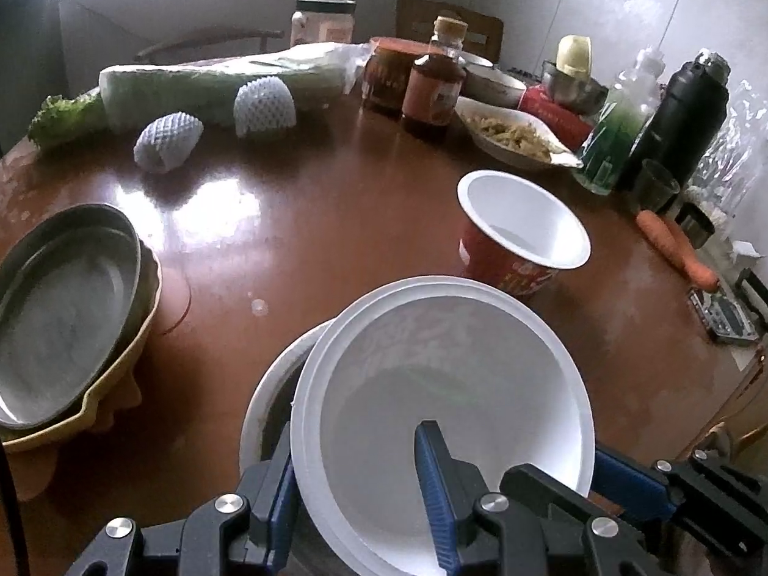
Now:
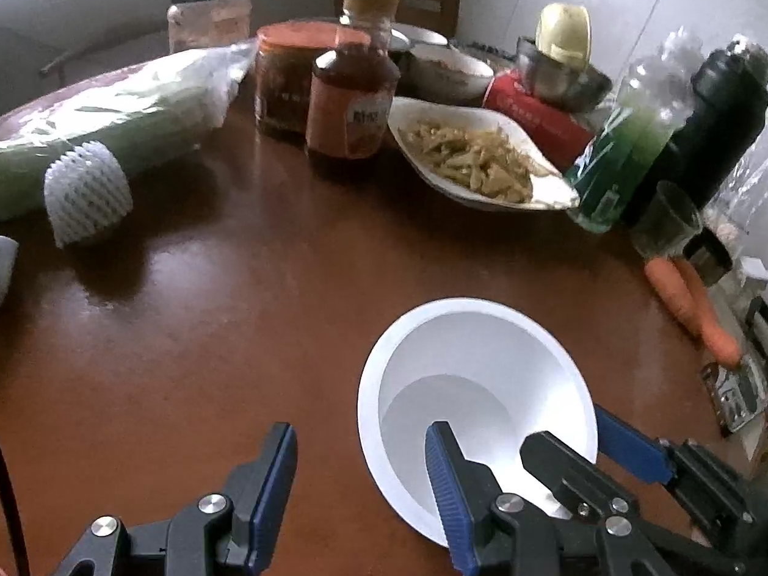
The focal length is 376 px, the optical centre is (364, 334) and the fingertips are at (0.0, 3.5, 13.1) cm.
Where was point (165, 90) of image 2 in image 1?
[318, 61]
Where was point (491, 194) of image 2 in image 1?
[522, 154]
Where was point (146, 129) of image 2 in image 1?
[304, 81]
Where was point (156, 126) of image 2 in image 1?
[312, 81]
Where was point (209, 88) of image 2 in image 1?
[346, 67]
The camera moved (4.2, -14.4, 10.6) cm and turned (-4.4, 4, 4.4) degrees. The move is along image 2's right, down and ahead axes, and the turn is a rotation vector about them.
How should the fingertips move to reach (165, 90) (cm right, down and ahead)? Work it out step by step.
Match in image 1: (318, 61)
Lens distortion: too large to triangulate
Estimated depth ≈ 19.6 cm
Right of the camera ≈ -14.1 cm
Down from the camera ≈ -17.2 cm
From the fingertips = (right, down, depth) - fingertips = (-14.1, -17.2, 19.6) - (0.0, 3.5, 13.1) = (-14.1, -20.7, 6.5) cm
Between the fingers? no
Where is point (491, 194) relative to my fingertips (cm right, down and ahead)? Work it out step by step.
Match in image 1: (522, 154)
Lens distortion: too large to triangulate
Estimated depth ≈ 27.9 cm
Right of the camera ≈ 10.3 cm
Down from the camera ≈ -11.4 cm
From the fingertips = (right, down, depth) - fingertips = (10.3, -11.4, 27.9) - (0.0, 3.5, 13.1) = (10.3, -14.9, 14.8) cm
Between the fingers? no
